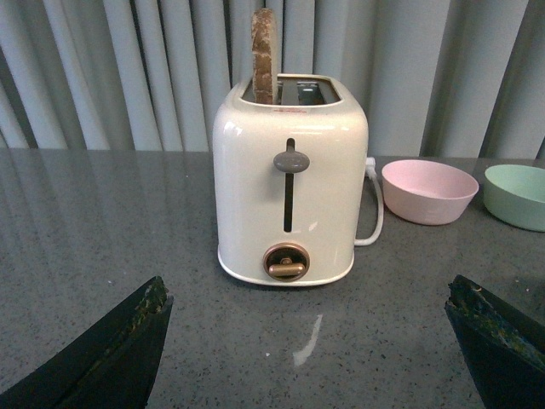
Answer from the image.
**Question:** Identify whichever of the surface at <373, 290> and the surface at <220, 62> lies farther from the camera.
**Answer:** the surface at <220, 62>

**Question:** checking depth order, the surface at <58, 176> or the surface at <134, 369> nearer the camera?
**Answer:** the surface at <134, 369>

**Question:** Can you tell how far the surface at <364, 391> is from the camera? A rough figure will do.
**Answer:** 0.23 metres

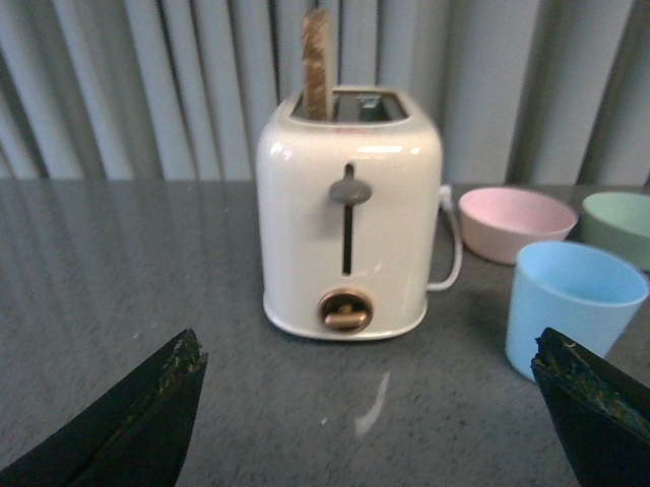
**Question:** Identify whichever of the surface at <469, 39> and the surface at <480, 414> lies farther from the camera.
**Answer:** the surface at <469, 39>

**Question:** checking depth order, the surface at <77, 161> or the surface at <432, 19> nearer the camera?
**Answer:** the surface at <432, 19>

**Question:** Can you tell how far the surface at <60, 156> is from the camera? A rough figure will do.
**Answer:** 0.63 metres

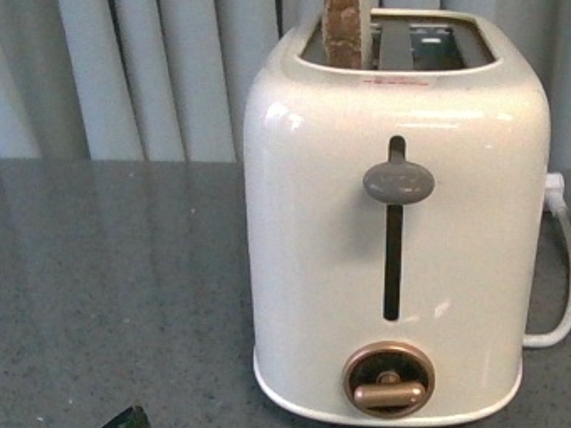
**Question:** Identify whichever of the surface at <15, 57> and the surface at <163, 378> lies farther from the camera.
**Answer:** the surface at <15, 57>

**Question:** checking depth order, the surface at <298, 195> or the surface at <205, 113> nearer the camera?
**Answer:** the surface at <298, 195>

**Question:** Can you tell how far the surface at <536, 5> is from the camera? A rough figure will do.
**Answer:** 0.59 metres

